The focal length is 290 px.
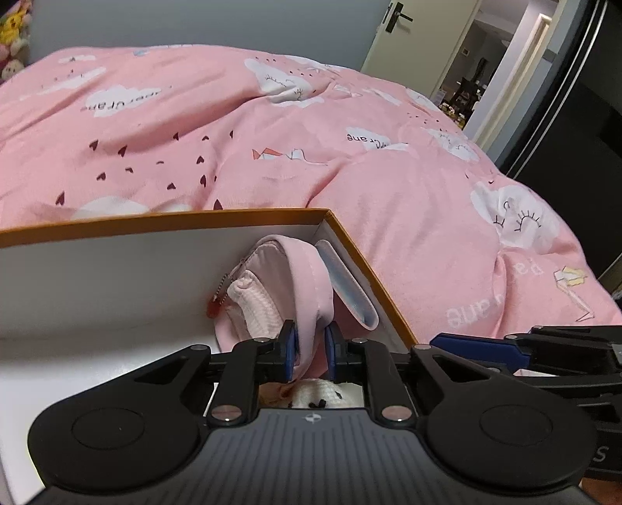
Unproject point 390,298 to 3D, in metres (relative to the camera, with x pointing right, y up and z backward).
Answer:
(0.045, -0.024, -0.162)

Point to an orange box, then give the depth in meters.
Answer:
(156, 222), 0.135 meters

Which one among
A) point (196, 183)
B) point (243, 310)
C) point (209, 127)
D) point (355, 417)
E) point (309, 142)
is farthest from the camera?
point (309, 142)

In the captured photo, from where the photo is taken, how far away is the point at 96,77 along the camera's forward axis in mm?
365

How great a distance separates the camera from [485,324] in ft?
0.728

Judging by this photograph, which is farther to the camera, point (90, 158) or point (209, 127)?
point (209, 127)

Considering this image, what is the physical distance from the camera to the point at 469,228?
298 mm

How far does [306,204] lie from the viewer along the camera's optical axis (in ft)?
0.999

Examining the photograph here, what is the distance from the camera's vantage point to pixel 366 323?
16.4cm

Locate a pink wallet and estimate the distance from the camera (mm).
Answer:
(310, 278), 141 mm

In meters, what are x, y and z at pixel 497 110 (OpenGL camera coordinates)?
(1.938, 1.541, -2.268)

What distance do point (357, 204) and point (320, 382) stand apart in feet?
0.589

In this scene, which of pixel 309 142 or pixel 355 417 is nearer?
pixel 355 417

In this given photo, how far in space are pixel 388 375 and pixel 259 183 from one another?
26.8 centimetres

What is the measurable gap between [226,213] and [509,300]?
0.270m

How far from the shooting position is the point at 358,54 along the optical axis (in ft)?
5.495

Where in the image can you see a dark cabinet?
(564, 136)

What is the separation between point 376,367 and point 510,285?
25.0 centimetres

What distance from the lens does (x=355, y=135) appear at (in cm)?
56.3

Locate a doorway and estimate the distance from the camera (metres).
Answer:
(467,78), 3.516 metres

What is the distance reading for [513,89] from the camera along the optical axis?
2041 mm
